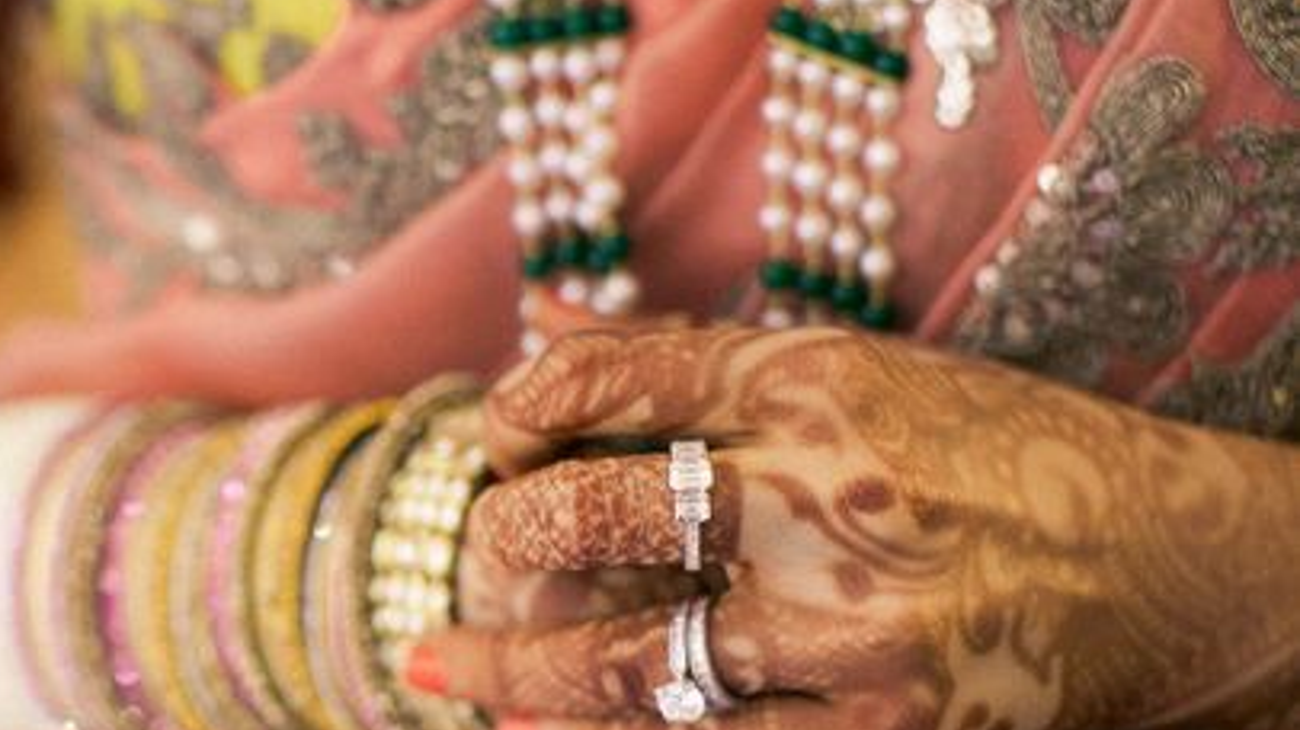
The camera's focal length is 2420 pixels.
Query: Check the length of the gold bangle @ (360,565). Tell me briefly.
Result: close to 60 millimeters
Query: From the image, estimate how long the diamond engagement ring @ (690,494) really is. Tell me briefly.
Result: It measures roughly 20 millimeters.
